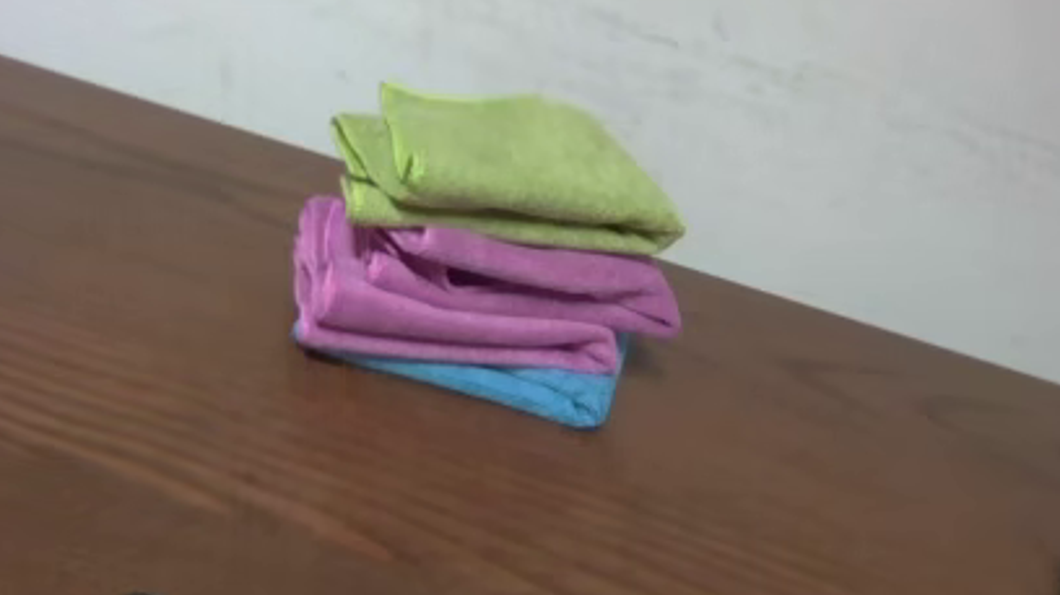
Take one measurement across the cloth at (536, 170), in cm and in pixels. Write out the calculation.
Real size ~ 15.0 cm
Edges: (341, 153), (651, 181)
Size in pixels = sqrt((651 - 341)**2 + (181 - 153)**2) = 311 px
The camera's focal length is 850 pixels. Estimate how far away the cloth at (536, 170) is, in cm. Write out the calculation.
Depth = focal length * real size / size in pixels = 850 * 15.0 / 311 = 41.0 cm
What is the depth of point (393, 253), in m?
0.372
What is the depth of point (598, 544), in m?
0.351
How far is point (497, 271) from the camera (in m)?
0.378
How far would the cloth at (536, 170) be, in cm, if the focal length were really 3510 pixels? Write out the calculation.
Depth = focal length * real size / size in pixels = 3510 * 15.0 / 311 = 169.3 cm
